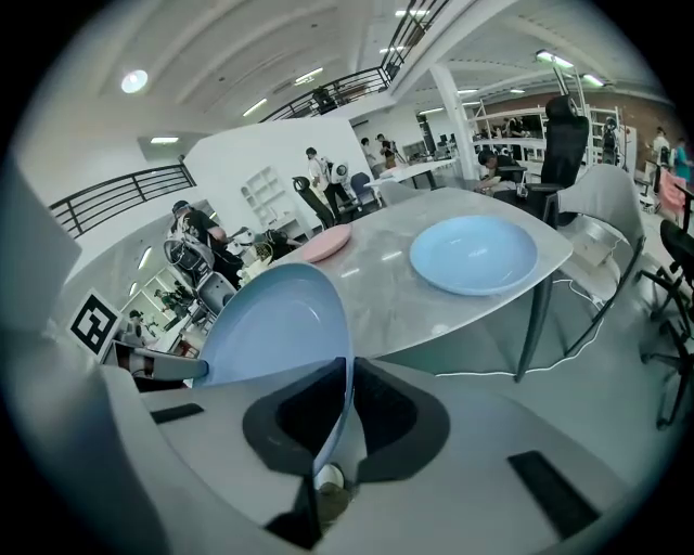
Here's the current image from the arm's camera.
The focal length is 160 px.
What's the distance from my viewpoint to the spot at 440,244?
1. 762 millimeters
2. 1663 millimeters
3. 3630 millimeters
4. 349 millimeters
4. 349 millimeters
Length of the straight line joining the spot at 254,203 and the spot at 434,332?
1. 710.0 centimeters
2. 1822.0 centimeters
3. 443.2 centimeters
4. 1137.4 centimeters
3. 443.2 centimeters
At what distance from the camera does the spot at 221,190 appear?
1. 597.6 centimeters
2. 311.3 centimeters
2. 311.3 centimeters
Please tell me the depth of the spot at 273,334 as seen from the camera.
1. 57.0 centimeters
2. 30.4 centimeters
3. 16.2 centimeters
3. 16.2 centimeters
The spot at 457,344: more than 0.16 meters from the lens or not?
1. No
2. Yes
2. Yes
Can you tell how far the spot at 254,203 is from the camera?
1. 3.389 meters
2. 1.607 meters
1. 3.389 meters
